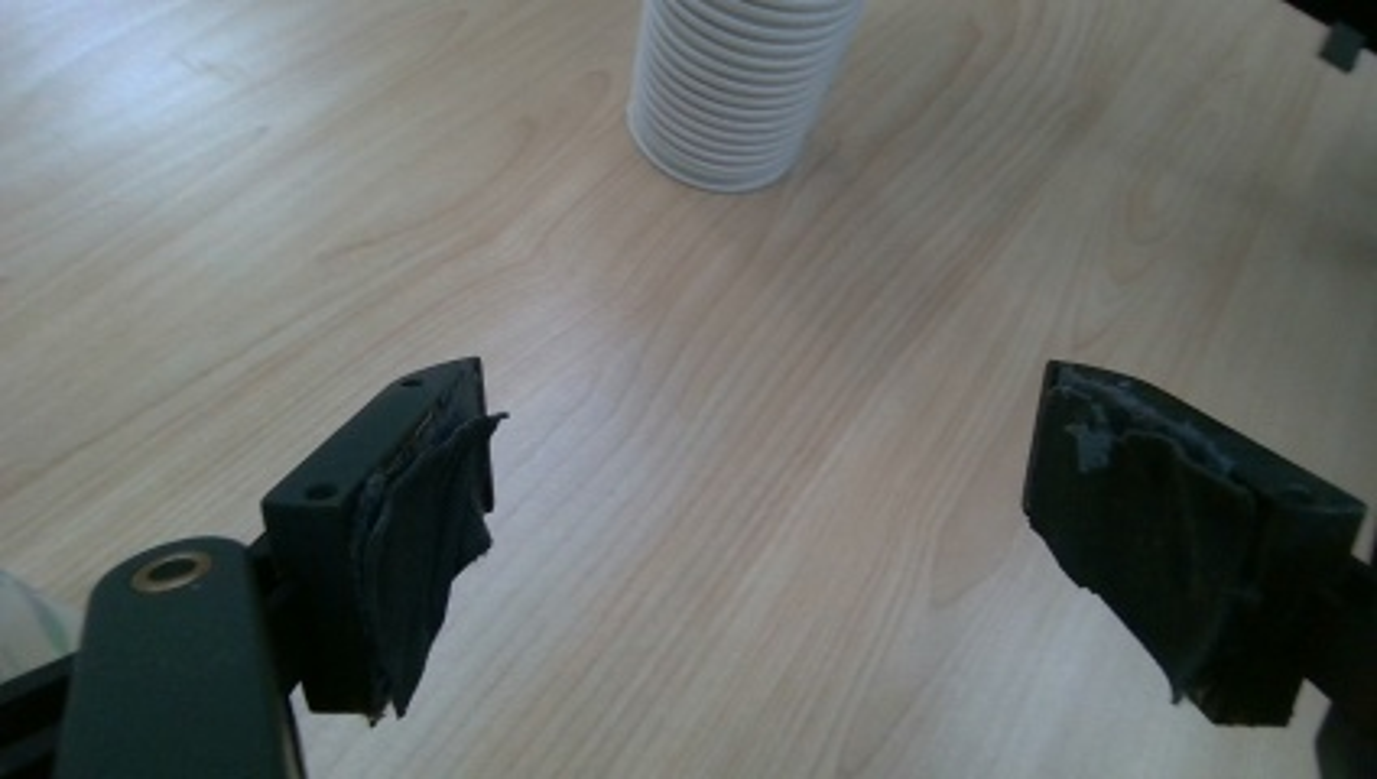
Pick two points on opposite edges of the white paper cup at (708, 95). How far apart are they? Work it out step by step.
True size ≈ 7.2 cm
Edges: (631, 95), (823, 95)
Apparent size = 823 - 631 = 192 px
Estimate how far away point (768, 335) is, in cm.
25.3
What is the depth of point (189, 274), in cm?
22.2
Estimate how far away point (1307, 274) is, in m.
0.326
